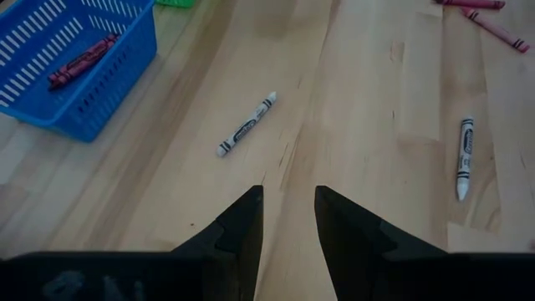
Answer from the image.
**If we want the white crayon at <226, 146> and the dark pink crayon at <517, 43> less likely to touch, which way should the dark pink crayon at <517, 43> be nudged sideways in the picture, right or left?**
right

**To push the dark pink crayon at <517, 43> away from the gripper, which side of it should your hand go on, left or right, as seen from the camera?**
left

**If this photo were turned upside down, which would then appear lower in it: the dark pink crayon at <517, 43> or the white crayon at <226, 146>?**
the dark pink crayon

